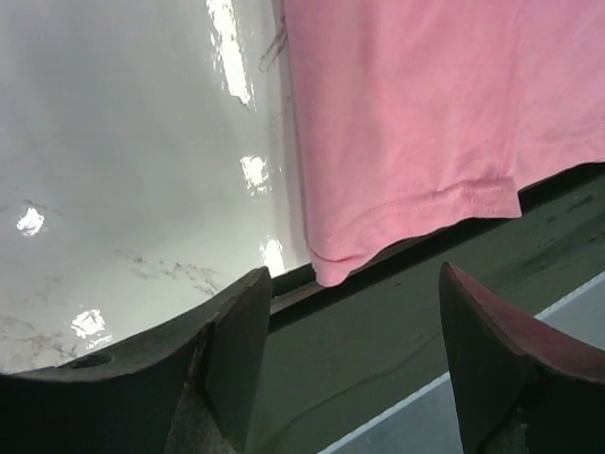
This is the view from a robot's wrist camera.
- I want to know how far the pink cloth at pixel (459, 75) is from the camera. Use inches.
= 7.9
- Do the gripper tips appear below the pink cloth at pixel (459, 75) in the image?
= yes
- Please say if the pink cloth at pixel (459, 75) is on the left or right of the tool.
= right
